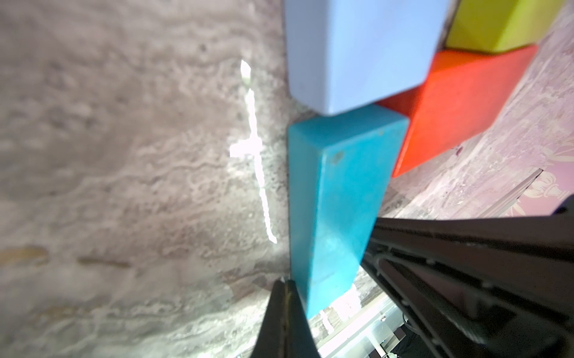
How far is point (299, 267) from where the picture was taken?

7.8 cm.

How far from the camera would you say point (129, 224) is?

4.5 cm.

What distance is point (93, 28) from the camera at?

2.8 cm.

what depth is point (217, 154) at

4.7 cm.

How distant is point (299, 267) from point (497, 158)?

21.6 cm.

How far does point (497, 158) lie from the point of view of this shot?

17.9 cm.

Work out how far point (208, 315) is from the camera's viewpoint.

8.0 cm.

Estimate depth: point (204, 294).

7.1 cm.

